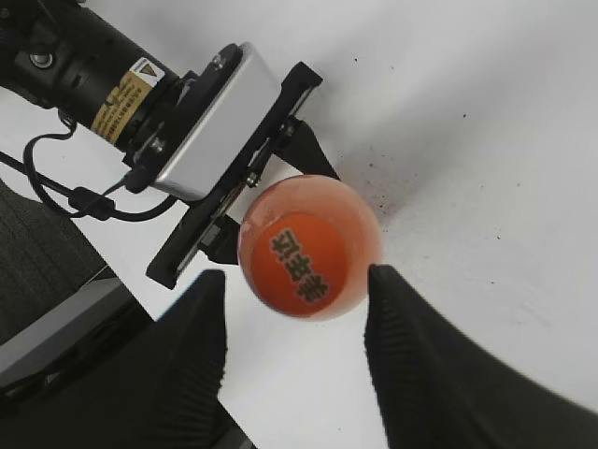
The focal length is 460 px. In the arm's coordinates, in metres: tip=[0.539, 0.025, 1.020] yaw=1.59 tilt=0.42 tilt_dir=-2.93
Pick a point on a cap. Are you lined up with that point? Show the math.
Cap: at (301, 265)
Spot straight below the gripper: (299, 295)
Offset right in the picture ≈ 0.001 m
Offset up in the picture ≈ 0.009 m
Picture right, in the arm's axes = (cos(yaw), sin(yaw)) = (cos(1.59), sin(1.59)) = (-0.019, 1.000)
Picture up, in the arm's axes = (-sin(yaw), cos(yaw)) = (-1.000, -0.019)
Move = offset right × picture right + offset up × picture up = 0.001 × (-0.019, 1.000) + 0.009 × (-1.000, -0.019) = (-0.009, 0.001) m
New position = tip + move = (0.539, 0.025) + (-0.009, 0.001) = (0.530, 0.026) m
Distance to move = √((-0.009)² + 0.001²) = 0.009 m
Lined up (within 0.02 m)? 0.009 < 0.02, so yes
